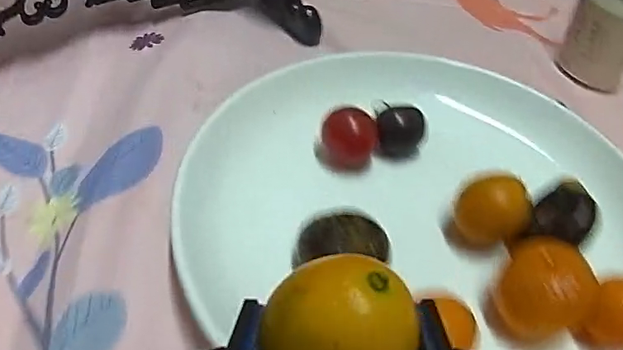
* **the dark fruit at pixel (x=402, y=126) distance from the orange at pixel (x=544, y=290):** 12.1 cm
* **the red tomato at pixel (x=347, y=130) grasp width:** 3.0 cm
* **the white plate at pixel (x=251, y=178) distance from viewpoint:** 25.1 cm
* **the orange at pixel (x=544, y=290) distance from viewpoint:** 19.3 cm
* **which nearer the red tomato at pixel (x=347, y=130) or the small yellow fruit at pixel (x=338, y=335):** The small yellow fruit
